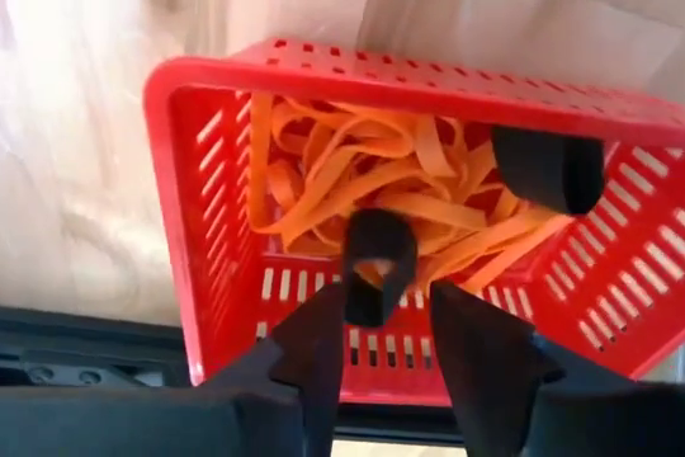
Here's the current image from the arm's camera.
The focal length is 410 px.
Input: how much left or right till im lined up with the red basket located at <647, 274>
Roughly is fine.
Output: 90 mm right
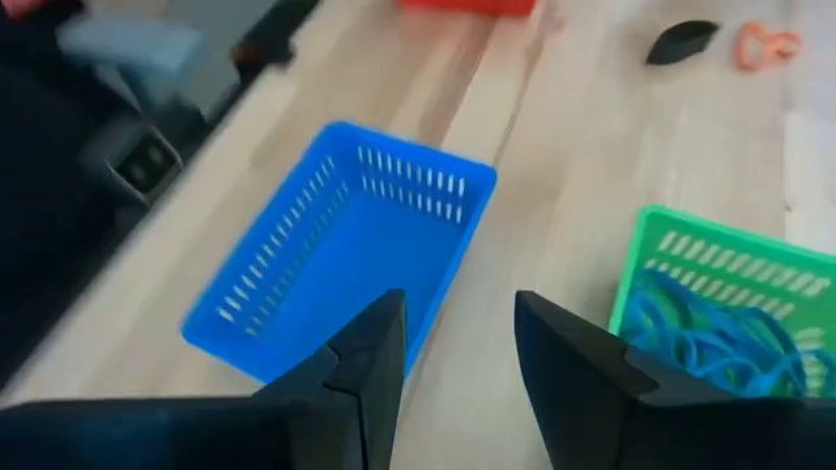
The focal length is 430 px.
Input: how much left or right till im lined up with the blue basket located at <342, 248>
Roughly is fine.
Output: 62 mm left
